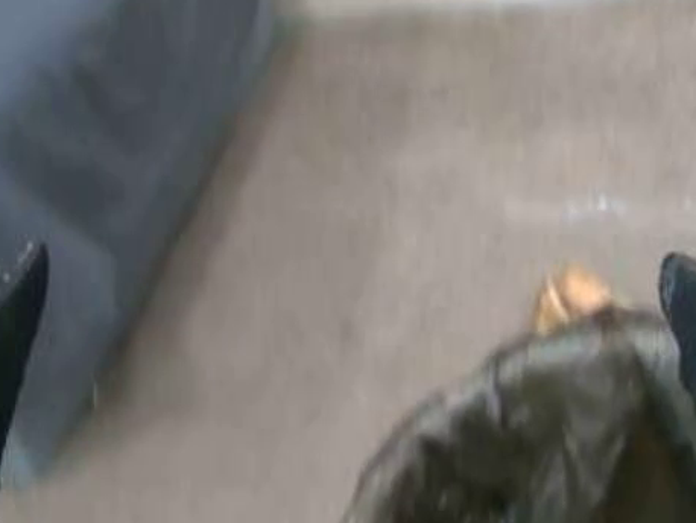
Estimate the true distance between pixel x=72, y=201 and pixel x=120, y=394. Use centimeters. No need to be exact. They're about 20 cm apart.
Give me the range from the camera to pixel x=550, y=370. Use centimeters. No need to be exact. The depth is 34 cm.
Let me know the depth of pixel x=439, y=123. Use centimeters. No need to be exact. Somewhere near 99 cm.
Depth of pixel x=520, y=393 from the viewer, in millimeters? 347 mm from the camera.
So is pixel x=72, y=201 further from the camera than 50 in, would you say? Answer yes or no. No.
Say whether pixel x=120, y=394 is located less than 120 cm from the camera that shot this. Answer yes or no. Yes.
